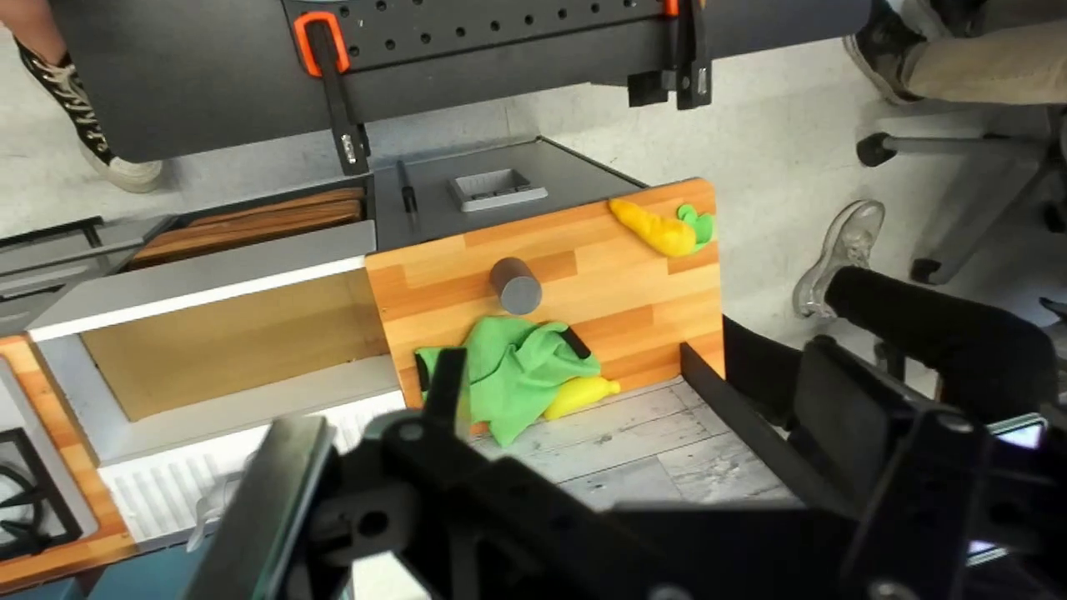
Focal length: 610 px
Prompt: i wonder if the grey cylinder is wider than 23 millimeters
Response: yes

Prompt: What's the spatial distance between the green towel at pixel (513, 376) and the flat brown sheet at pixel (241, 341) in mm?
Response: Estimated: 335 millimeters.

Prompt: Work out how far the green towel is from the camera's viewpoint. Give it in mm.
Response: It's about 687 millimeters away.

Prompt: Distance of the yellow carrot at pixel (659, 228) relative to the grey cylinder at pixel (514, 285) in mm?
Response: That's roughly 168 millimeters.

Prompt: What's the distance to the white sink from the camera position in mm?
Response: The depth is 698 millimeters.

